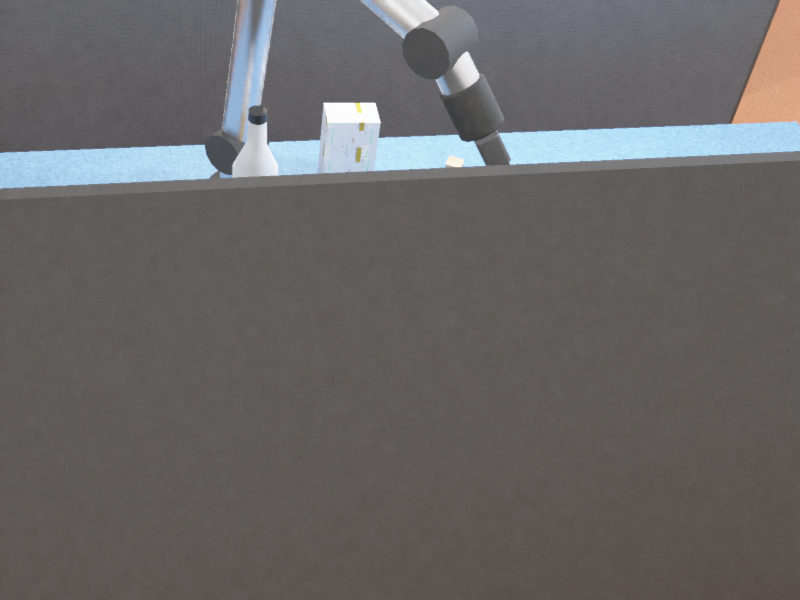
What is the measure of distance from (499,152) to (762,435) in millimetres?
717

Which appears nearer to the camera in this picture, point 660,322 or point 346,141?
point 660,322

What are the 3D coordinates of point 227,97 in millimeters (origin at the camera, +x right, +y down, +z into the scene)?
(-296, -348, 1933)

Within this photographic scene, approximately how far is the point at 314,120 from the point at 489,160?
95.8 centimetres

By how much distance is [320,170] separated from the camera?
2.154m

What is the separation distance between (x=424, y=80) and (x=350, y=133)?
523 mm

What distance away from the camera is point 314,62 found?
2.433 meters

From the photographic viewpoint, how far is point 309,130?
255.6cm

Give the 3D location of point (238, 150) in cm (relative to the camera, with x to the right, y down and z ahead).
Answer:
(-28.4, -26.3, 197.5)

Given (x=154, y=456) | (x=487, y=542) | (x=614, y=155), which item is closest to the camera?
(x=154, y=456)

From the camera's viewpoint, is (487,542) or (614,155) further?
(614,155)

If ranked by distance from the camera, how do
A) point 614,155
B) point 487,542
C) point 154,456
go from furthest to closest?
point 614,155 → point 487,542 → point 154,456

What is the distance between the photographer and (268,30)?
1.831 meters

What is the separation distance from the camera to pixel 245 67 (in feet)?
6.128

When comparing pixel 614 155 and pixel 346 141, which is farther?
pixel 614 155

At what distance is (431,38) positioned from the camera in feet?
5.208

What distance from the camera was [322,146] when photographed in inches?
83.38

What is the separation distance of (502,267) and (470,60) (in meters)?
0.339

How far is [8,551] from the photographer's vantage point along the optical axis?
1679 mm

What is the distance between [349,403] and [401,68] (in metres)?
1.101

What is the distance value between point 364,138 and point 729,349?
0.767 metres

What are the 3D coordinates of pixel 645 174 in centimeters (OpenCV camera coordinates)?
(31.3, -16.0, 143.5)

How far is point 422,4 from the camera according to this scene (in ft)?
5.316
